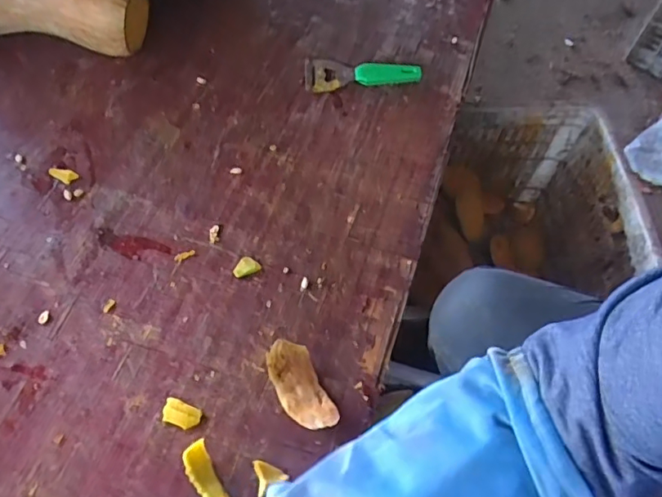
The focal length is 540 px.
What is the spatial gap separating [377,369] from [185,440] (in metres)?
0.184

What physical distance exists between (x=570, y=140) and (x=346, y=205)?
0.466m

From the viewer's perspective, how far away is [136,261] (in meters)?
0.543

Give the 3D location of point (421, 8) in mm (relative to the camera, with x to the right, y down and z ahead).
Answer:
(130, -344, 770)

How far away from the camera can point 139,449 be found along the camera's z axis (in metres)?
0.462

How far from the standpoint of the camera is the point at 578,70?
4.169 ft

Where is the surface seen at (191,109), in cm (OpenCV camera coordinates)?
(-16.6, -16.6, 64.0)

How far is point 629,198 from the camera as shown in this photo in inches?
28.31

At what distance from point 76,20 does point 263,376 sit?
455mm

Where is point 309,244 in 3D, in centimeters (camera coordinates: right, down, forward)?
(-2.3, -0.4, 56.9)

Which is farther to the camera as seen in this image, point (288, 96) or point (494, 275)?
point (288, 96)

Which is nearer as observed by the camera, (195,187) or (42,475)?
(42,475)

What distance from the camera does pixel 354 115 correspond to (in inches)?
26.30

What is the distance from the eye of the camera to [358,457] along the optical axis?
0.330 m

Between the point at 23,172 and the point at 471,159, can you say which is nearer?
the point at 23,172

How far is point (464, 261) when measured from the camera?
0.806m

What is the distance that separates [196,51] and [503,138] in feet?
1.575

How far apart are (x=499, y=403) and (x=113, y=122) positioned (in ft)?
1.729

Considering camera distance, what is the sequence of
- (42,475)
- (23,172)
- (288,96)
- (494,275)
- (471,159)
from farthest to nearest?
1. (471,159)
2. (288,96)
3. (23,172)
4. (494,275)
5. (42,475)

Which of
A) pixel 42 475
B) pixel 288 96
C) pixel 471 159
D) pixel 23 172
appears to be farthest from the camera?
pixel 471 159

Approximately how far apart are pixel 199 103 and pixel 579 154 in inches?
22.81

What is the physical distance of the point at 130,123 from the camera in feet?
2.048

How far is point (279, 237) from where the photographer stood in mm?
571
